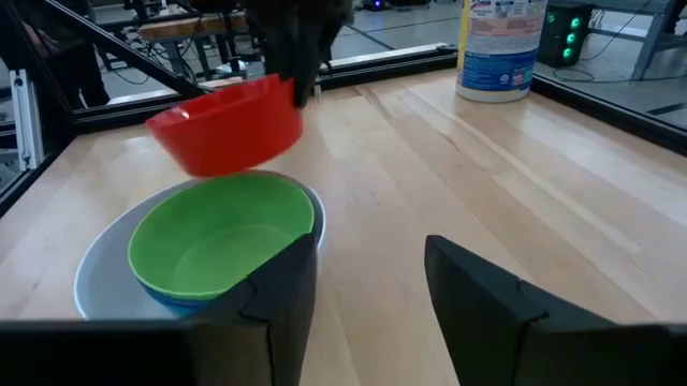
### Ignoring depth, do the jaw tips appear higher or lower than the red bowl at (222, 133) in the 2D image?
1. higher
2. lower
2

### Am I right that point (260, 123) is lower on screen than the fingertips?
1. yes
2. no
2

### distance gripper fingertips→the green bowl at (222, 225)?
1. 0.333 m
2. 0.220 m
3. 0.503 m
2

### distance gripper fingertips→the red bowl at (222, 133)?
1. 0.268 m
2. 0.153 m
2

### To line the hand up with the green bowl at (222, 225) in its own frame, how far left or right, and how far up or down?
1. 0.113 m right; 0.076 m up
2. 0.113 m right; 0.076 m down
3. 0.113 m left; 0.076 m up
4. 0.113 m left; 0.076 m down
4

